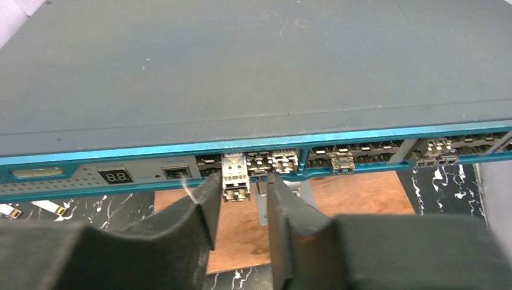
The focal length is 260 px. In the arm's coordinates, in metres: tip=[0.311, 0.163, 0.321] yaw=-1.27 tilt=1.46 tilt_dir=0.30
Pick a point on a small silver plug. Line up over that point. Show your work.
Small silver plug: pixel (235, 179)
Going straight down, the gripper lands at: (242, 178)
Gap right in the image ≈ -0.004 m
Gap up in the image ≈ -0.006 m
Image right, in the arm's axes = (cos(yaw), sin(yaw)) = (cos(-1.27), sin(-1.27)) = (0.296, -0.955)
Image up, in the arm's axes = (-sin(yaw), cos(yaw)) = (0.955, 0.296)
Move = gap right × image right + gap up × image up = -0.004 × (0.296, -0.955) + (-0.006) × (0.955, 0.296) = (-0.007, 0.002) m
Goal = tip + move = (0.311, 0.163) + (-0.007, 0.002) = (0.304, 0.165) m
Length of the move = √((-0.007)² + 0.002²) = 0.007 m
Lined up already (within 0.02 m)? 0.007 < 0.02, so yes
